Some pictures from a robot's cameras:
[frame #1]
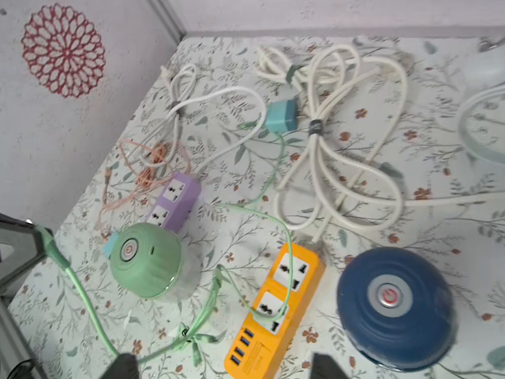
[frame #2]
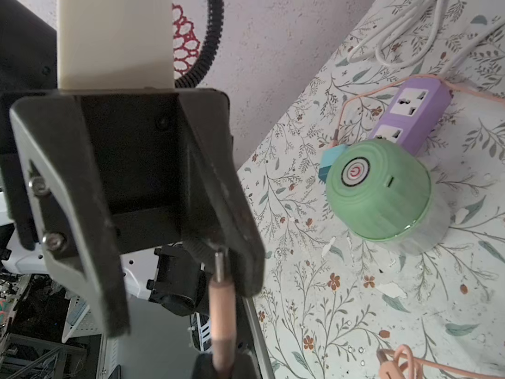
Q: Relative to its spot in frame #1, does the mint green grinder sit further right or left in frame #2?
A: Right.
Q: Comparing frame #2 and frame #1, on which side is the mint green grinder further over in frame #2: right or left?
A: Right.
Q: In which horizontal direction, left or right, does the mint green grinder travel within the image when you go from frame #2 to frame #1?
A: Left.
